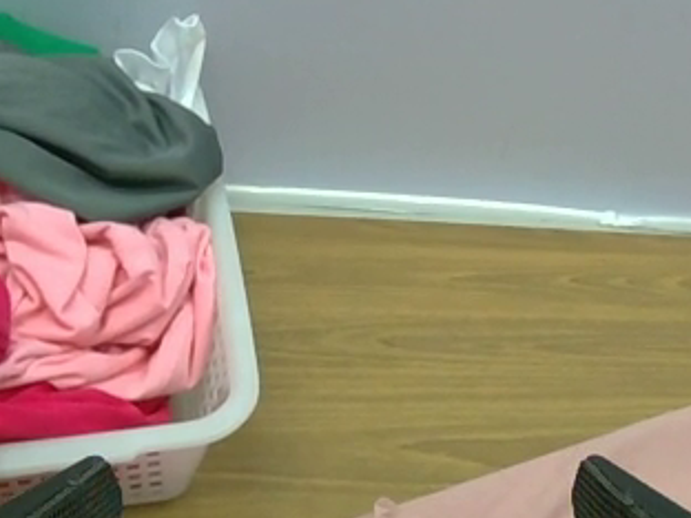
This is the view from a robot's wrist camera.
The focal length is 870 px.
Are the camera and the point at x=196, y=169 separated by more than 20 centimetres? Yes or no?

yes

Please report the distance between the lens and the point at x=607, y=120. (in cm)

Close to 71.1 centimetres.

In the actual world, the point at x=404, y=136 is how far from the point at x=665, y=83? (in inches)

Around 8.2 inches.

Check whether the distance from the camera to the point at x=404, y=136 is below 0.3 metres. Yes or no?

no

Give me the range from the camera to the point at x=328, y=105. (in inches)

Roughly 27.2 inches from the viewpoint.

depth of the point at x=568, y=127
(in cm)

Roughly 71.3 centimetres from the viewpoint.

